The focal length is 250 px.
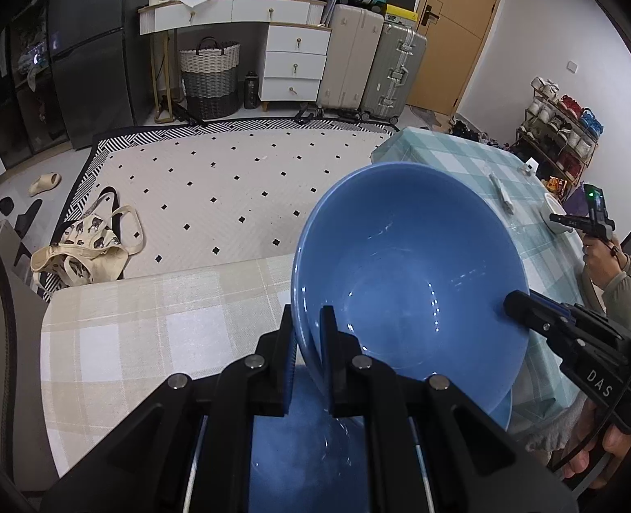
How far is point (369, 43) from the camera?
5.033ft

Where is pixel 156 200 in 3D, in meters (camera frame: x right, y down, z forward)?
(-0.924, -0.321, 1.191)

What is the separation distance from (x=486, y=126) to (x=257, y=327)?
3.913 meters

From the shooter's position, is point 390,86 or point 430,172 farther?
point 390,86

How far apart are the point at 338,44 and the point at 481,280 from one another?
2228 mm

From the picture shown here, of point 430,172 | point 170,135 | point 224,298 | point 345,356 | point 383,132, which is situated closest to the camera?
point 345,356

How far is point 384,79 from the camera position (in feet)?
6.174

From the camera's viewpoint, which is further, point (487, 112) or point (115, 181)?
point (487, 112)

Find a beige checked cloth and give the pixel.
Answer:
(153,318)

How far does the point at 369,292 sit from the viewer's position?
21.1cm

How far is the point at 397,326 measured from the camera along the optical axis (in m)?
0.212

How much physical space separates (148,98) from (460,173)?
2.527 metres

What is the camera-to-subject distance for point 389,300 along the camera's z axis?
21.5 cm

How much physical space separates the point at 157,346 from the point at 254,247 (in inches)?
34.50

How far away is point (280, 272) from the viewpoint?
0.441 meters

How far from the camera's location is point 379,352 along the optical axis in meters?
0.197

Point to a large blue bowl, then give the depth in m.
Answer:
[408, 276], 0.222 m

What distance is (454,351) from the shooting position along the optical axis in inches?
7.61

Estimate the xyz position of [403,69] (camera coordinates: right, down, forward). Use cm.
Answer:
(87.7, -181.1, 178.9)
